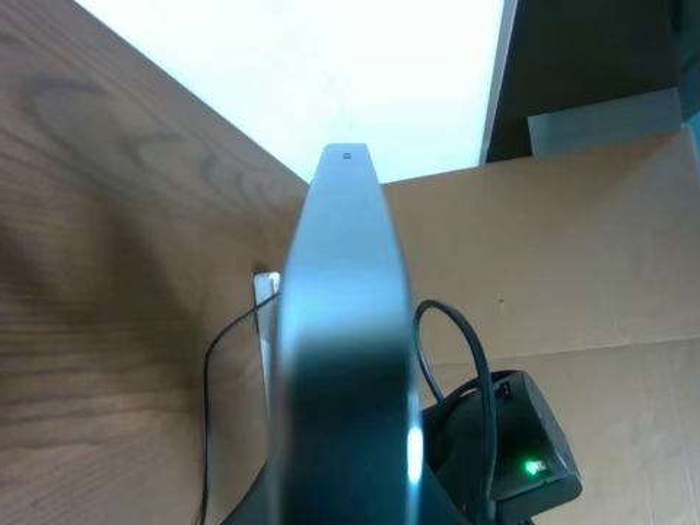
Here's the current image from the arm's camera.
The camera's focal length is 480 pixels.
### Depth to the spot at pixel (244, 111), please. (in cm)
In this image, the depth of the spot at pixel (244, 111) is roughly 65.5 cm.

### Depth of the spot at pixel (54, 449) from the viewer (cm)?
The estimated depth of the spot at pixel (54, 449) from the camera is 31.2 cm.

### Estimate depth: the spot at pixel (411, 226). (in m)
The spot at pixel (411, 226) has a depth from the camera of 1.071 m.

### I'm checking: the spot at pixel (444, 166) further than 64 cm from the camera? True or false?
True.

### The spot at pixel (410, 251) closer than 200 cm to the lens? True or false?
True.

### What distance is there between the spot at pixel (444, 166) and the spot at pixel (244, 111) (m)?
The 3D distance between the spot at pixel (444, 166) and the spot at pixel (244, 111) comes to 0.508 m.

